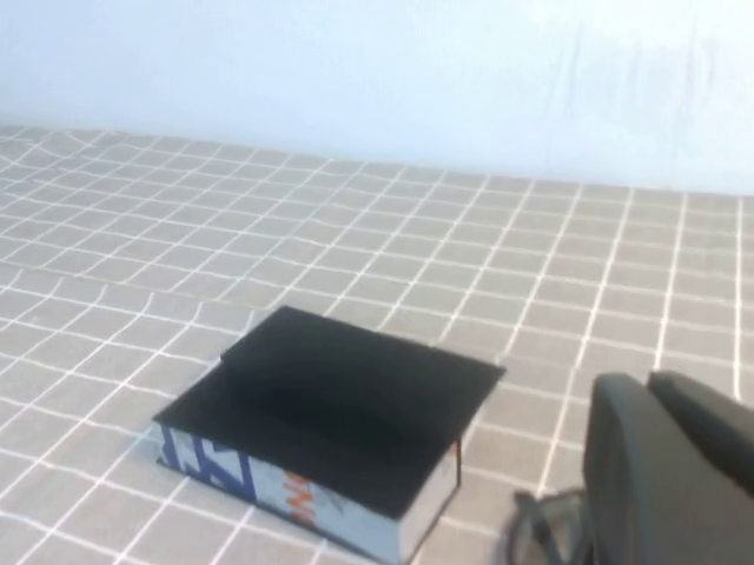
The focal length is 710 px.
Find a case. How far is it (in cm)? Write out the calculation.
Pixel: (331, 406)
Endpoints: (210, 370), (460, 473)
Apparent span = √((460 − 210)² + (473 − 370)²) = 270 px
Physical span ≈ 17.0 cm
Depth = focal length × physical span ÷ apparent span = 710 × 17.0 ÷ 270 = 44.7 cm
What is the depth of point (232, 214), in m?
0.759
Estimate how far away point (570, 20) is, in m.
0.668
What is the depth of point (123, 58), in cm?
90.9
